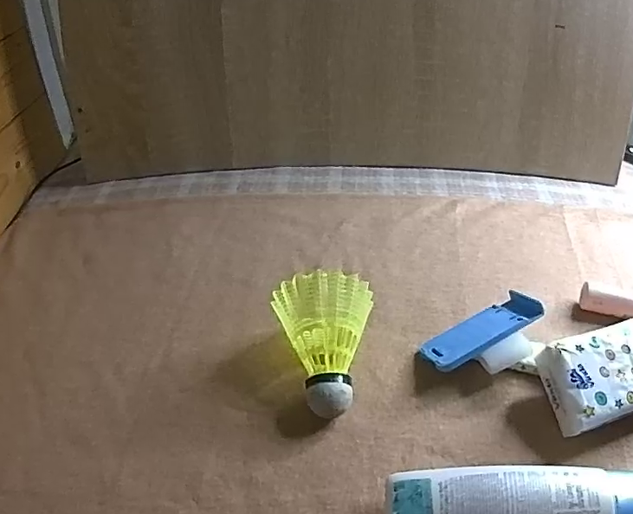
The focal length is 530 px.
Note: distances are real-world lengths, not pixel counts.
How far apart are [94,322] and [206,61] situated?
23.7cm

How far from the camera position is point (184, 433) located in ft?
0.967

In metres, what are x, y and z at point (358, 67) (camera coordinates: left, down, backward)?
(-0.031, -0.170, -0.454)

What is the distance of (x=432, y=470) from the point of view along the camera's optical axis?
0.779 feet

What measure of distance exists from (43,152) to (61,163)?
2.4 cm

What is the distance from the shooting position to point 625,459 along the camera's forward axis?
0.814 ft

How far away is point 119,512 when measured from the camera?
25.8 centimetres

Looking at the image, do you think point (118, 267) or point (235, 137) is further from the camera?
point (235, 137)

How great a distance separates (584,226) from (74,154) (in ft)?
1.601

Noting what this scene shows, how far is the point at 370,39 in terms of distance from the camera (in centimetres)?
44.1

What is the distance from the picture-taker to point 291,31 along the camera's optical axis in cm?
43.6

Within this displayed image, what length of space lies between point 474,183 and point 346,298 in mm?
225

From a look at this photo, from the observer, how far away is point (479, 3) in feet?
1.385

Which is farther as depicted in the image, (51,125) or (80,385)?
(51,125)

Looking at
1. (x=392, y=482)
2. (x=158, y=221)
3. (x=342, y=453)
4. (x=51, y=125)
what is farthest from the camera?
(x=51, y=125)

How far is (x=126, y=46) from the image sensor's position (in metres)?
0.432

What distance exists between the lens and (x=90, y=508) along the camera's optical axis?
261 mm

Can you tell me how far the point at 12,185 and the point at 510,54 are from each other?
0.500 metres

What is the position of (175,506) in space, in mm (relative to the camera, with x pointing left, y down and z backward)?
(81, 129, -259)

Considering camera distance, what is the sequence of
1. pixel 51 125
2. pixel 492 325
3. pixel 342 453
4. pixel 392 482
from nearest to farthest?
pixel 392 482, pixel 342 453, pixel 492 325, pixel 51 125

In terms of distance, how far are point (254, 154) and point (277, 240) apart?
110mm

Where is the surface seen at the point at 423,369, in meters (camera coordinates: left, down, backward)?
(-0.065, 0.068, -0.312)

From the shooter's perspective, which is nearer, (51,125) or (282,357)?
(282,357)
